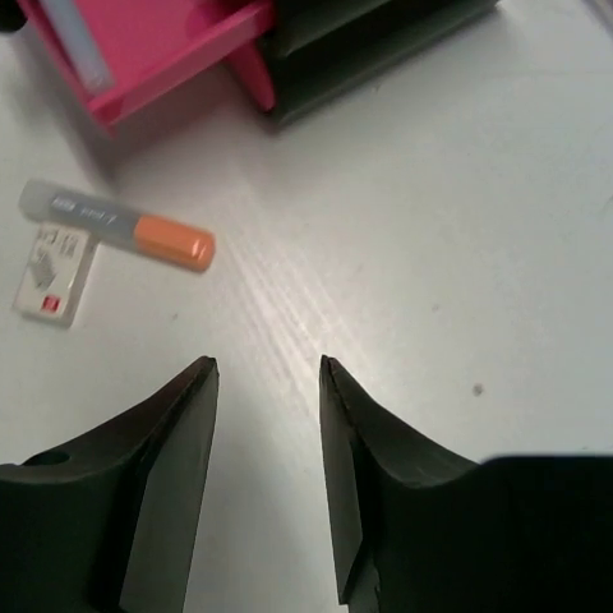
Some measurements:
[request] Relative to where the hand is now, is the open drawer near x=155, y=44 left or right?
[reply] left
[request] Give the lateral move that would center the gripper on the white eraser near x=54, y=271. A rough figure will do.
[reply] left: 0.13 m
[request] if the hand moves 0.05 m straight ahead, does it still fall short of the white eraser near x=54, y=271
Return a boolean.
[reply] true
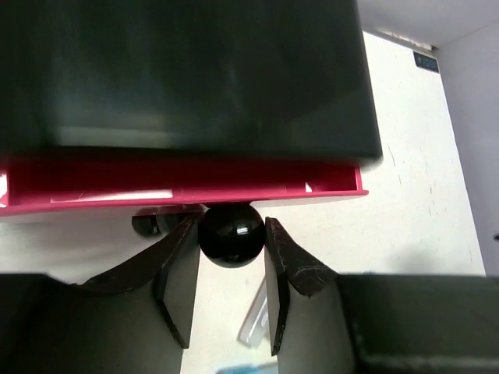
[request] Relative to where the hand is now, is the pink-red drawer near x=179, y=185 left or right?
[reply] left
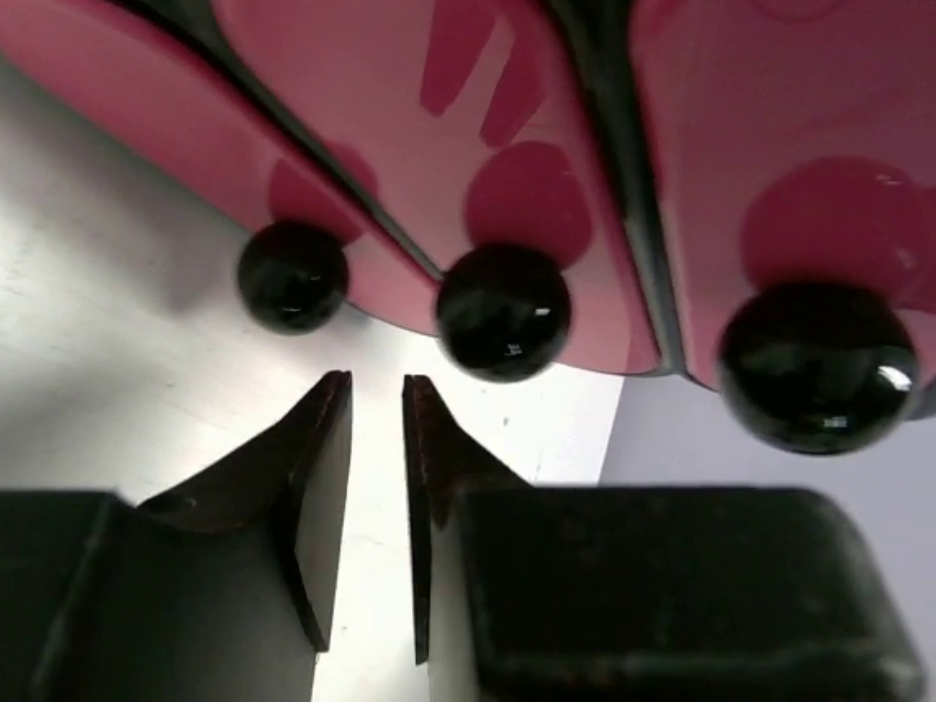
[request] Relative to where the hand is now, is the black knobs near x=503, y=313 left or right?
[reply] right
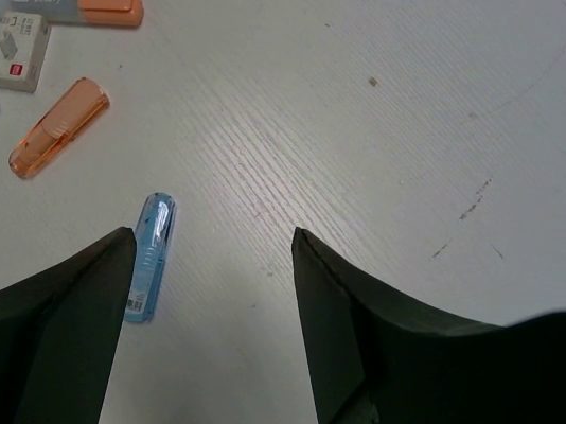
[request] Relative to where the hand is now, is the orange pen near x=59, y=127 left or right?
[reply] left
